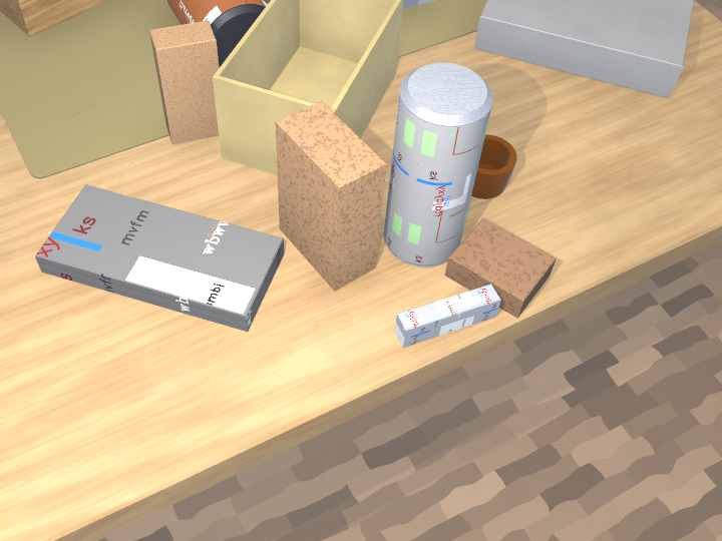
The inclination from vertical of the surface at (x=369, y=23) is 0°.
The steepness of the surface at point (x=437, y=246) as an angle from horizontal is 90°.
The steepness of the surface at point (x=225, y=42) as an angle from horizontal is 90°.
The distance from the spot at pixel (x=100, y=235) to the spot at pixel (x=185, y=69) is 13 cm.
